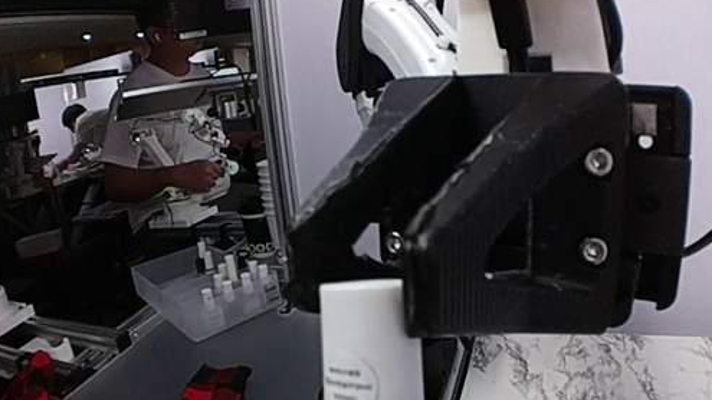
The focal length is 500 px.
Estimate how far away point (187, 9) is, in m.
0.768
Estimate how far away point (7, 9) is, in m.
3.484
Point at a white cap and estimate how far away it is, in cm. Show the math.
Location: (371, 380)
Edge pixels: (322, 383), (421, 379)
Span in pixels = sqrt((421 - 322)^2 + (383 - 379)^2) = 99 px
Real span: about 1.5 cm
Depth = focal length * real span / span in pixels = 500 * 1.5 / 99 = 7.6 cm
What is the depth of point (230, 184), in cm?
133.7
